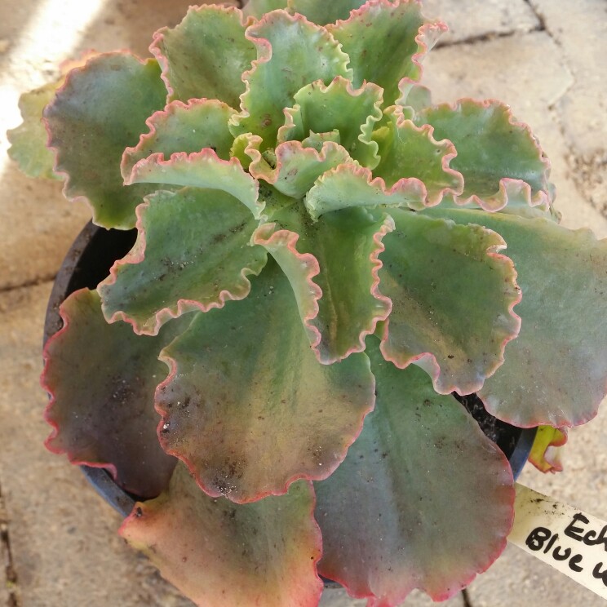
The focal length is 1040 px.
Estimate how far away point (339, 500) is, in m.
0.33
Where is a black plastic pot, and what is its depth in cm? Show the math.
Location: (97, 268)
Opposite edges: (52, 292), (521, 463)
Span in the image = √((521 − 52)² + (463 − 292)²) = 499 px
Actual span ≈ 18.0 cm
Depth = focal length × actual span / span in the image = 1040 × 18.0 / 499 = 37.5 cm
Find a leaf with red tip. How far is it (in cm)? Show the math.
Location: (413, 495)
Opposite edges: (396, 603), (427, 378)
Span in the image = √((427 − 396)² + (603 − 378)²) = 227 px
Actual span ≈ 7.2 cm
Depth = focal length × actual span / span in the image = 1040 × 7.2 / 227 = 33.0 cm
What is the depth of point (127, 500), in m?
0.35
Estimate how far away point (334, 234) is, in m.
0.31
